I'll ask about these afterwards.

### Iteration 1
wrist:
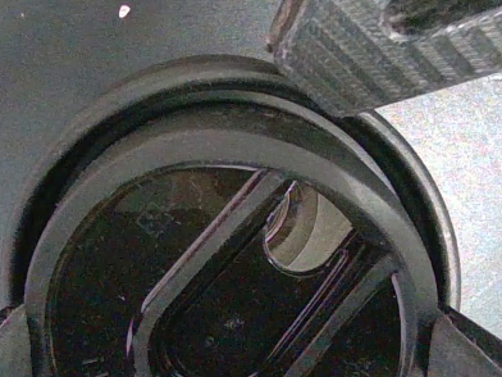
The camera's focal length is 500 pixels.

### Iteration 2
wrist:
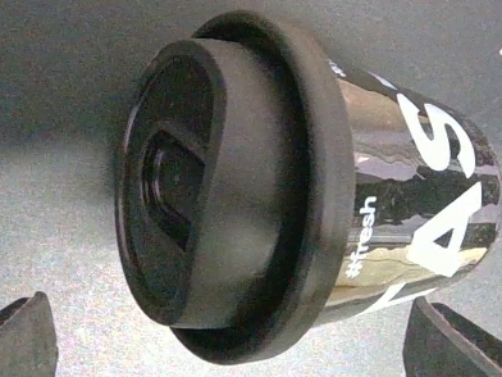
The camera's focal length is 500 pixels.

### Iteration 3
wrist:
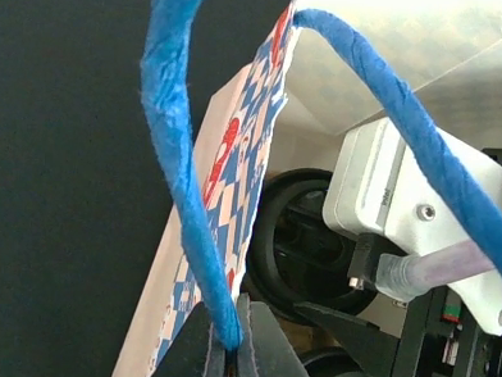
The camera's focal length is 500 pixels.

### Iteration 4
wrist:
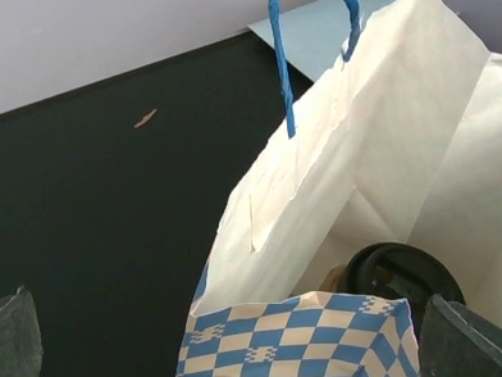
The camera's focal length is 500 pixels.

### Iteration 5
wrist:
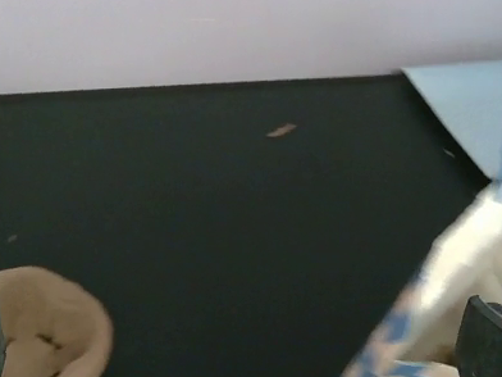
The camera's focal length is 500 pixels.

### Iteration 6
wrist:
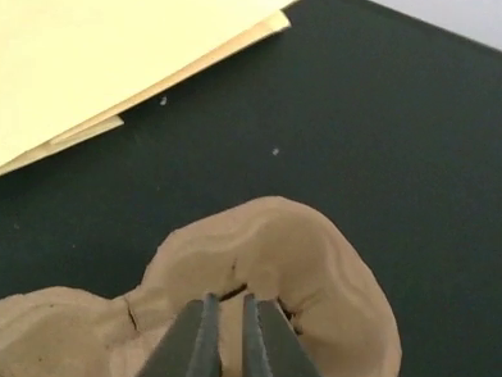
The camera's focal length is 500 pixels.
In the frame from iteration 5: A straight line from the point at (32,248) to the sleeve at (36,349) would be 11 cm long.
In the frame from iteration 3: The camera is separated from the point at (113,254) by 35 cm.
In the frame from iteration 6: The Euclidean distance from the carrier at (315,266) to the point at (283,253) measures 2 cm.
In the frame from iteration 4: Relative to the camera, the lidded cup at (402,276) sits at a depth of 36 cm.
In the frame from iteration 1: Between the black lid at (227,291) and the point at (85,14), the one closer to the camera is the black lid at (227,291).
